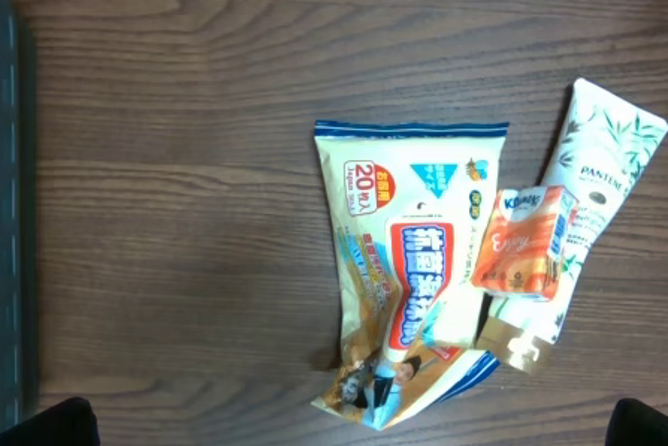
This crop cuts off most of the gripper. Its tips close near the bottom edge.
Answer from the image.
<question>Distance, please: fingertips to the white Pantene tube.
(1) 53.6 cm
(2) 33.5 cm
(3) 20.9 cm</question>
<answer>(2) 33.5 cm</answer>
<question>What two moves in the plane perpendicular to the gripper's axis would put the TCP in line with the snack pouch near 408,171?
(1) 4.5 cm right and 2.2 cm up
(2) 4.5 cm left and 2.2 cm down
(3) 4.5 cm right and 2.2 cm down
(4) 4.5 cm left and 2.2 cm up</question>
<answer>(3) 4.5 cm right and 2.2 cm down</answer>
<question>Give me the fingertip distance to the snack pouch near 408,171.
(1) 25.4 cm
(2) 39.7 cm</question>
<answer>(1) 25.4 cm</answer>
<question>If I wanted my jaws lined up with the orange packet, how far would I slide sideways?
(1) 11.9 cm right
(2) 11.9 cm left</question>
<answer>(1) 11.9 cm right</answer>
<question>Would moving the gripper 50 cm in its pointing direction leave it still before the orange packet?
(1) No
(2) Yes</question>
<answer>(1) No</answer>
